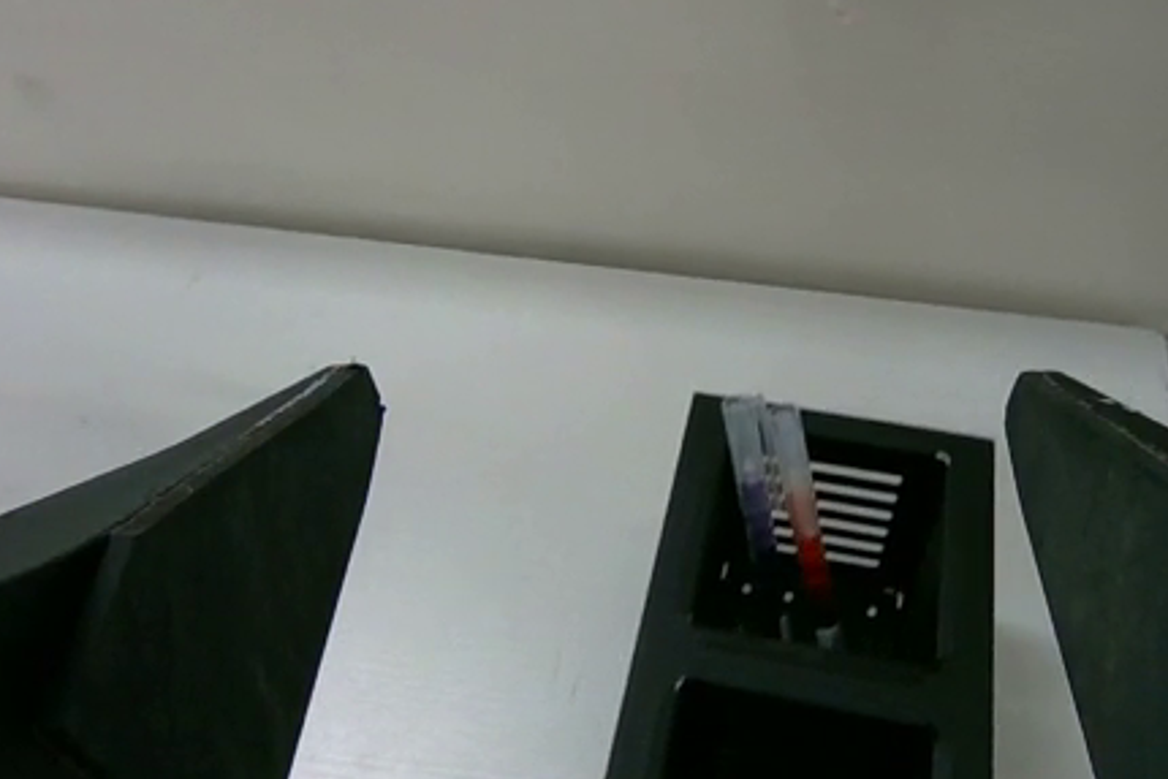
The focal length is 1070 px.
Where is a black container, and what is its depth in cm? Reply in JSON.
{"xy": [783, 764], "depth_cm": 34.5}
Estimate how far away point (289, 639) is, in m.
0.121
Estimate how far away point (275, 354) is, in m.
0.555
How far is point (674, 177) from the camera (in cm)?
54.4
